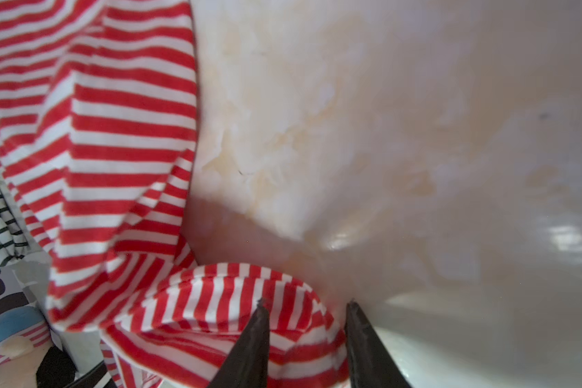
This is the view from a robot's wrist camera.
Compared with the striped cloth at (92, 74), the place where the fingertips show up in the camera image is lower.
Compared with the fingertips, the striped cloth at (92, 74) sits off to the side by 3.2 inches left.
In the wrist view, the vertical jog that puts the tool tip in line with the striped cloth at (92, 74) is 3.3 inches up.
